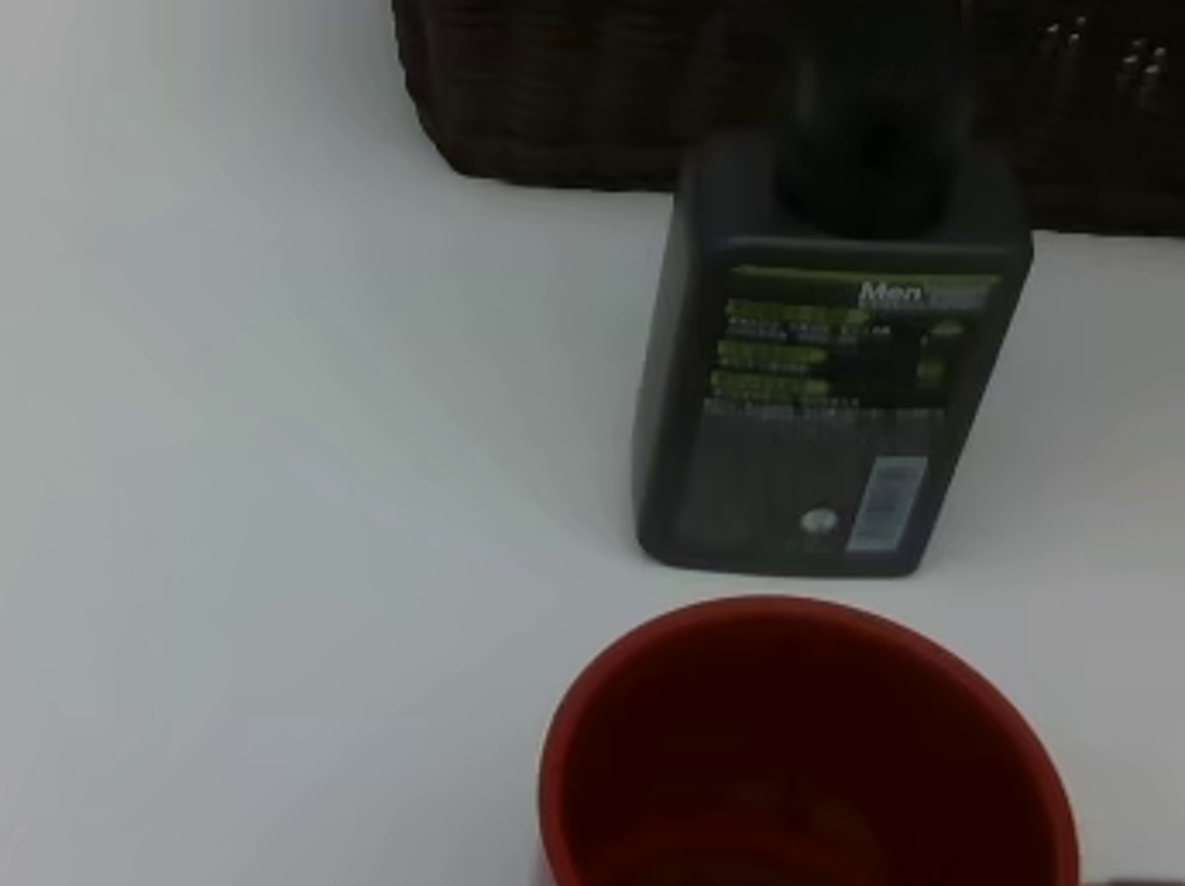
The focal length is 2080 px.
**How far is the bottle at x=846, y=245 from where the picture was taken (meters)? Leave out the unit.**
0.398

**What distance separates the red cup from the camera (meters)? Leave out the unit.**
0.404

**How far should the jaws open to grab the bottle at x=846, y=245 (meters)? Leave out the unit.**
0.065

